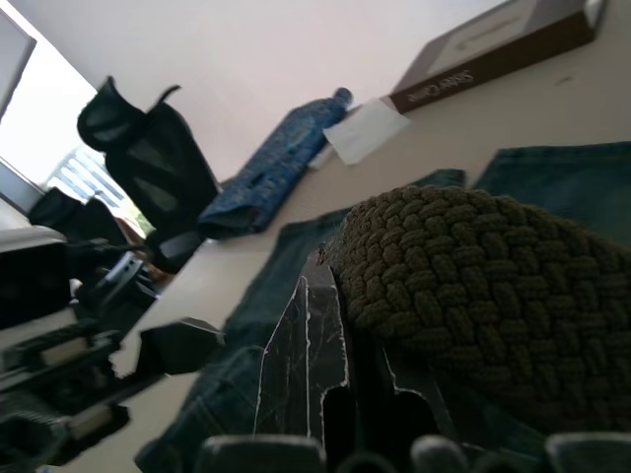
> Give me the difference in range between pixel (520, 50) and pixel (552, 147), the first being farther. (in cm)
I'd say 13 centimetres.
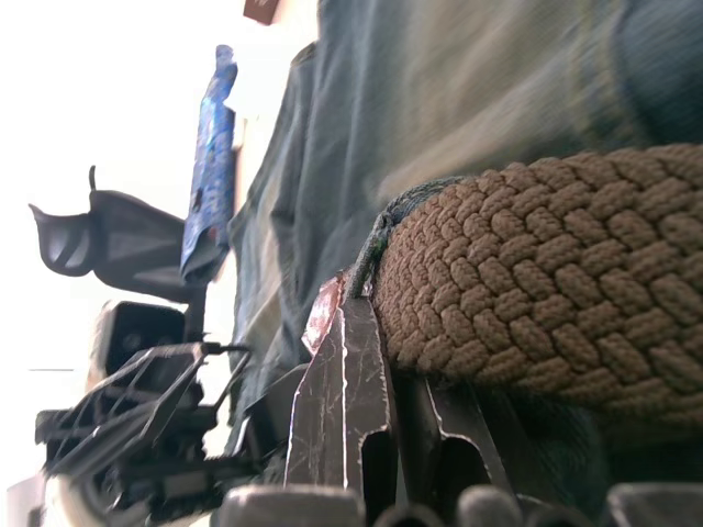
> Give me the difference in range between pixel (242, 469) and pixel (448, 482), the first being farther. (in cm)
I'd say 13 centimetres.
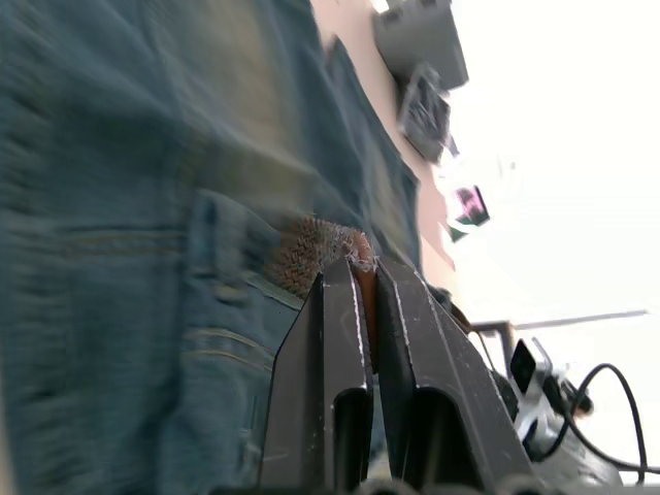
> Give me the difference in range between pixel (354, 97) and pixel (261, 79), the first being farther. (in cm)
I'd say 15 centimetres.
